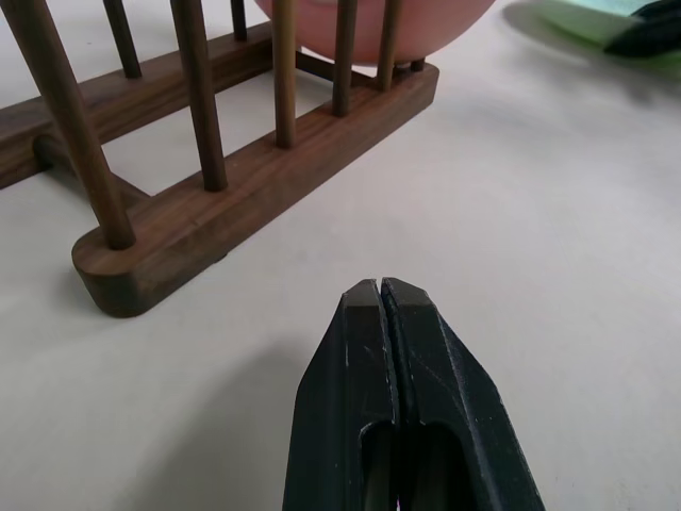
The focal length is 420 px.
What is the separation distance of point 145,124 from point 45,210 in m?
0.073

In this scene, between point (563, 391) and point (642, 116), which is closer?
point (563, 391)

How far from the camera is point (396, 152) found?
21.1 centimetres

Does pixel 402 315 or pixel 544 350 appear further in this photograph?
pixel 544 350

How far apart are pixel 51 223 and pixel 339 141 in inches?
4.66

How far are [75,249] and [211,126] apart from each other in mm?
54

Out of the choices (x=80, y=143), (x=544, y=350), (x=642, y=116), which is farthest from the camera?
(x=642, y=116)

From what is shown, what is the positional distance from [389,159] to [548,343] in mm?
113

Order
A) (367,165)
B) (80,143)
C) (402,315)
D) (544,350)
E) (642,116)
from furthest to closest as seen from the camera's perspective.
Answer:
(642,116) > (367,165) > (544,350) > (80,143) > (402,315)

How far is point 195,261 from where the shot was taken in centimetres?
13.9

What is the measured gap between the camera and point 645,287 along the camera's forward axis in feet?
0.519

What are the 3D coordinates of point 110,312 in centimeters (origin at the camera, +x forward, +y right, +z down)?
(12.8, -7.1, 1.7)

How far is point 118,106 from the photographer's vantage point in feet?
0.648

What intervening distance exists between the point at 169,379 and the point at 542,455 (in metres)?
0.103

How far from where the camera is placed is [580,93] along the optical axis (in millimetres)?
276

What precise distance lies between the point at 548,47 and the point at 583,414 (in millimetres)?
315

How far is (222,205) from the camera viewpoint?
142 mm

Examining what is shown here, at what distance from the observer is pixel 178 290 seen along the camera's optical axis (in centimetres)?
13.9

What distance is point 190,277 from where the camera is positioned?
141 mm

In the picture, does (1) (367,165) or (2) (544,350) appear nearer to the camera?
(2) (544,350)

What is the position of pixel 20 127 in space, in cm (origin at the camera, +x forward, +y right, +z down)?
(16.8, -13.0, -5.3)

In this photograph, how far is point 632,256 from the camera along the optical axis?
0.170 metres

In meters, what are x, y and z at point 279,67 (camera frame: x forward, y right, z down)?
(0.145, -0.021, -0.066)
